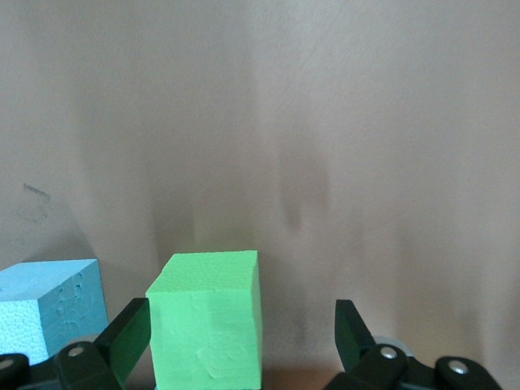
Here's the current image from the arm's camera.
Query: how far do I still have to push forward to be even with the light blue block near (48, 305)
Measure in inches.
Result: 0.5 inches
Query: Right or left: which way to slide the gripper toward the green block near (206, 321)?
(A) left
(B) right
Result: (A) left
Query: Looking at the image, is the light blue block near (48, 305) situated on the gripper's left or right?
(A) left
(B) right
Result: (A) left
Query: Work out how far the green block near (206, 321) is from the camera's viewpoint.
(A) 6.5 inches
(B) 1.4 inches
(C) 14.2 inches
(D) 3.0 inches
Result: (A) 6.5 inches
